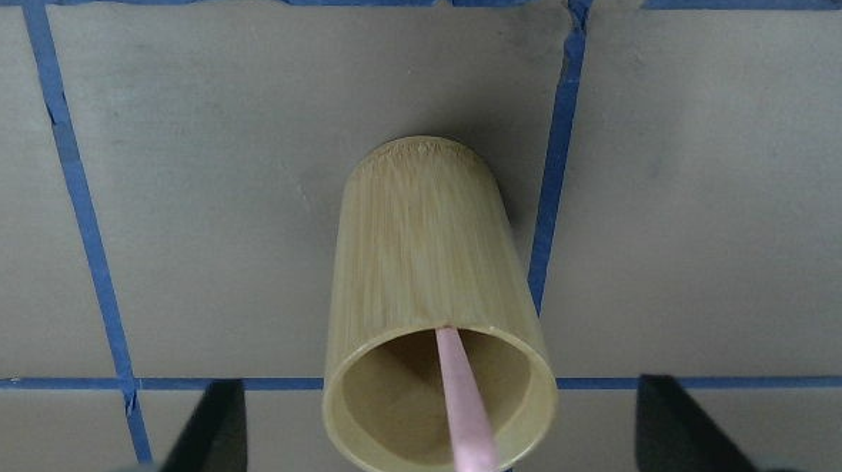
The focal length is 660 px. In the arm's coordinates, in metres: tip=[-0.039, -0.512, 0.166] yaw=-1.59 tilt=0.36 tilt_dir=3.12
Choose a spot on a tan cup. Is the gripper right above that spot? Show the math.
Tan cup: pixel (424, 258)
Where the gripper would land: (434, 355)
Offset right in the image ≈ 0.000 m
Offset up in the image ≈ -0.013 m, after correcting for the viewing angle (in raw pixels, the point is above the landing spot)
Image right, in the arm's axes = (cos(yaw), sin(yaw)) = (cos(-1.59), sin(-1.59)) = (-0.019, -1.000)
Image up, in the arm's axes = (-sin(yaw), cos(yaw)) = (1.000, -0.019)
Move = offset right × image right + offset up × image up = 0.000 × (-0.019, -1.000) + (-0.013) × (1.000, -0.019) = (-0.013, 0.000) m
Target = tip + move = (-0.039, -0.512) + (-0.013, 0.000) = (-0.052, -0.512) m
Distance to move = √((-0.013)² + 0.000²) = 0.013 m
Lined up (within 0.02 m)? 0.013 < 0.02, so yes
